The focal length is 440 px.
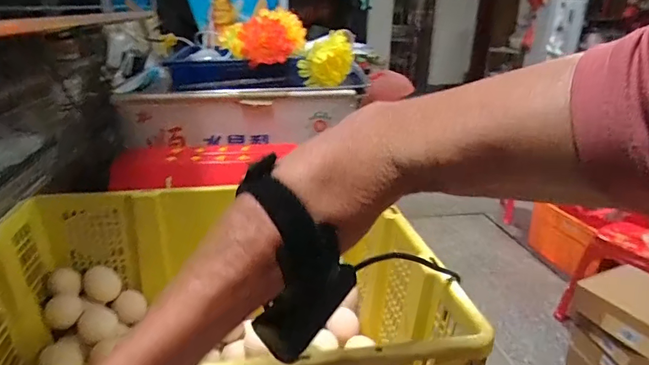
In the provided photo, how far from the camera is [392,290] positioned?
0.535 m

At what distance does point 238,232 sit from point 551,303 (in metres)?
2.315

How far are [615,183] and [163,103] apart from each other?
0.730 metres

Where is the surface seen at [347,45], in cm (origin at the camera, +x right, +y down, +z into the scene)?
(4.1, -25.4, 83.0)

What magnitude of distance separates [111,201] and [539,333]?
1920mm

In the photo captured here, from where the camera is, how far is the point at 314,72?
2.654 ft

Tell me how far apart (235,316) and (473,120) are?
0.154m

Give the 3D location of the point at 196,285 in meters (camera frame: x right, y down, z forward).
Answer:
(-0.062, 0.050, 0.210)

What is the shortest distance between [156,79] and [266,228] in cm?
88.8

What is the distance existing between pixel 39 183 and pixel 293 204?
53.8 centimetres

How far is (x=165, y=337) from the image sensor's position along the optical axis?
0.642 ft

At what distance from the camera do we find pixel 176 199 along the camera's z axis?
59.7cm

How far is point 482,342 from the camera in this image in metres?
0.332

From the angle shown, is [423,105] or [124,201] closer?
[423,105]

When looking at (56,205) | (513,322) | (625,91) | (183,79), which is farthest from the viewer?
(513,322)

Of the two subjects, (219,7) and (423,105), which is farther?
(219,7)

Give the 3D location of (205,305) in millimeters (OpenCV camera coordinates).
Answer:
(-57, 59, 206)

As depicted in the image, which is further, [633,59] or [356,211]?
[356,211]

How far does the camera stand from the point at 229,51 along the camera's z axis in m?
0.873

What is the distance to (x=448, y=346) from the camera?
0.325 metres

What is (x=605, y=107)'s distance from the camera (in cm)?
18.9

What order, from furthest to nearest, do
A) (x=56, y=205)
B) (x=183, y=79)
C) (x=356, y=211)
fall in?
(x=183, y=79) → (x=56, y=205) → (x=356, y=211)

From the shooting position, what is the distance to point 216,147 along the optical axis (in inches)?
30.31
